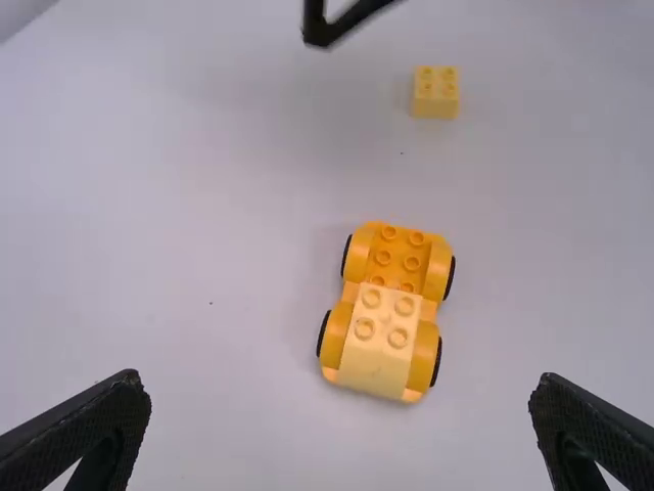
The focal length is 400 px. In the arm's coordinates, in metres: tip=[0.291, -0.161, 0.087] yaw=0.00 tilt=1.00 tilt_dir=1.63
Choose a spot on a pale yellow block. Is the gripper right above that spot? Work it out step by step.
Pale yellow block: pixel (378, 350)
Spot straight below the gripper: (360, 441)
Error right in the picture ≈ 0.011 m
Error up in the picture ≈ 0.035 m
Picture right, in the arm's axes = (cos(yaw), sin(yaw)) = (cos(0.00), sin(0.00)) = (1.000, 0.000)
Picture up, in the arm's axes = (-sin(yaw), cos(yaw)) = (0.000, 1.000)
Move = error right × picture right + error up × picture up = 0.011 × (1.000, 0.000) + 0.035 × (0.000, 1.000) = (0.011, 0.035) m
Goal = tip + move = (0.291, -0.161) + (0.011, 0.035) = (0.302, -0.126) m
Length of the move = √(0.011² + 0.035²) = 0.037 m
Lined up (within 0.02 m)? 0.037 ≥ 0.02, so no
